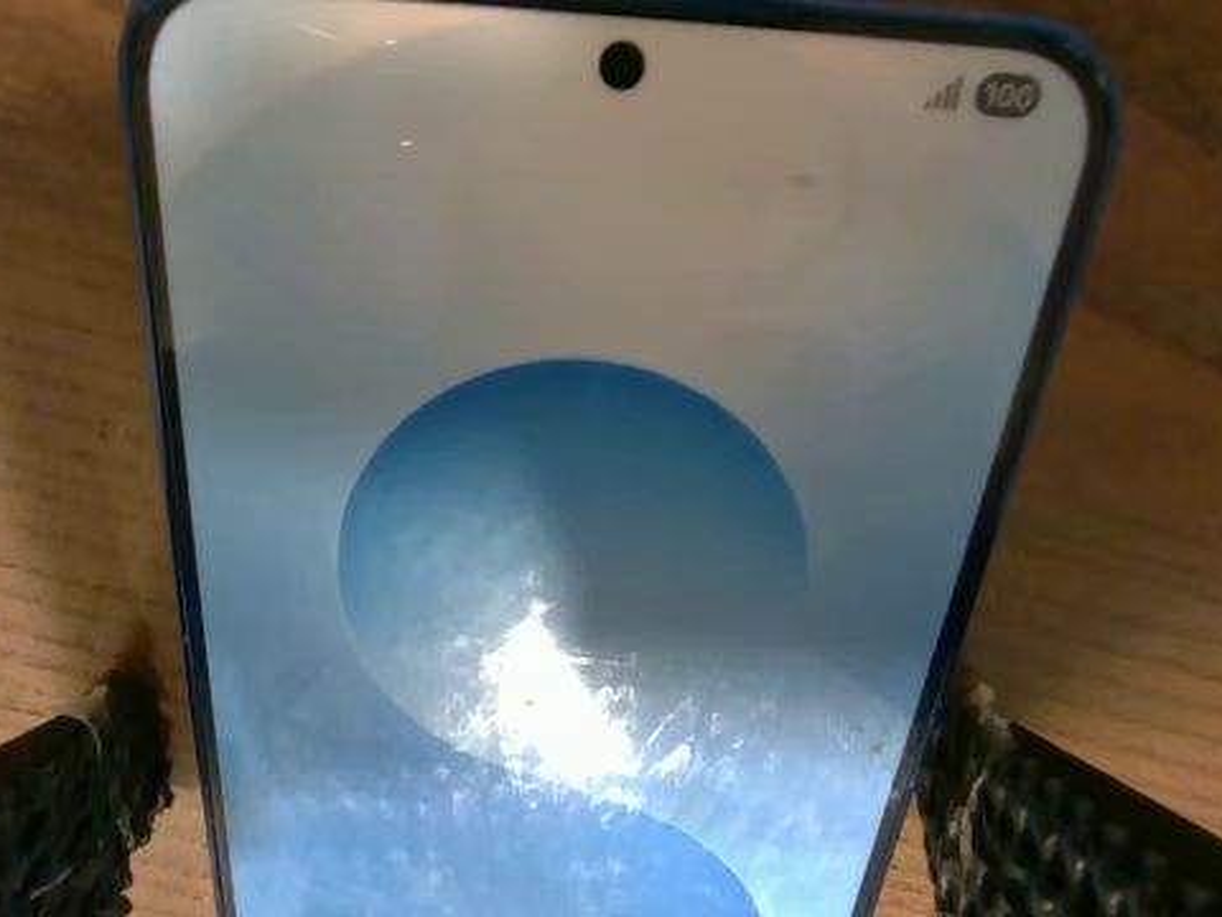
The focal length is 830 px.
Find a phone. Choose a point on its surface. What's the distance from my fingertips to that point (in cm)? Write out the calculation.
Where the fingertips would meet: at (538, 752), depth ~ 9.5 cm
Phone: at (617, 263), depth ~ 6.5 cm
Forward = object depth - fingertip depth = 6.5 - 9.5 = -3.0 cm
Right of the fingertips ~ 0.6 cm
Down from the fingertips ~ -4.9 cm
Distance = sqrt(forward**2 + right**2 + down**2) = sqrt((-3.0)**2 + 0.6**2 + (-4.9)**2) = 5.8 cm
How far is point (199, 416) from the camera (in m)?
0.071
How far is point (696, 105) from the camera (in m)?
0.061
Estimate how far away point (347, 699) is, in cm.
8.1
